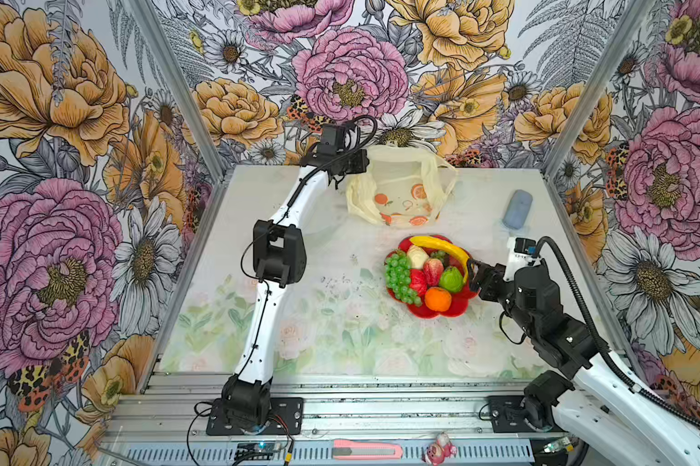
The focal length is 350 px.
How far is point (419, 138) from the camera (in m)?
1.18
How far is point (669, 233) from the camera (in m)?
0.78
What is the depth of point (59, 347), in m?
0.63
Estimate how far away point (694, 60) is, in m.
0.72
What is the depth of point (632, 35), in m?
0.88
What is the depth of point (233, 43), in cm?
92.7
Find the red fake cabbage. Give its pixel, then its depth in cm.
(418, 282), 89.4 cm
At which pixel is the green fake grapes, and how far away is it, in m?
(397, 266), 0.889 m
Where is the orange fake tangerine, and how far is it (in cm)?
(437, 298), 87.1 cm
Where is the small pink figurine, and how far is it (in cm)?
(442, 449), 69.2 cm
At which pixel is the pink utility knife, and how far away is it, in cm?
(344, 448), 71.0 cm
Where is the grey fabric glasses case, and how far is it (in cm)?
(516, 213), 111.1 cm
